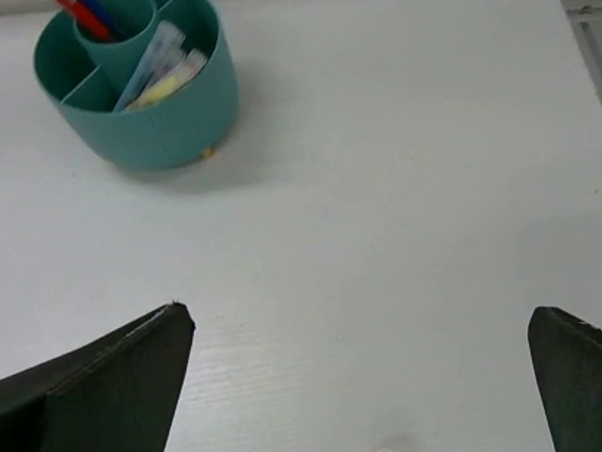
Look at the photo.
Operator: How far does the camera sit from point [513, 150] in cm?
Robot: 48.5 cm
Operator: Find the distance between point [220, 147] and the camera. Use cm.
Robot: 52.4 cm
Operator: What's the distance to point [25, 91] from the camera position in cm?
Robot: 58.6 cm
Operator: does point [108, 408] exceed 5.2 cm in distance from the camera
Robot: Yep
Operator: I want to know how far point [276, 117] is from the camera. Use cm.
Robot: 53.3 cm
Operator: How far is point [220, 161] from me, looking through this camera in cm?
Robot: 51.7 cm
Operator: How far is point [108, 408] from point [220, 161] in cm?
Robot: 42.1 cm
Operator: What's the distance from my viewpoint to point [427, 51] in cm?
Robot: 55.1 cm
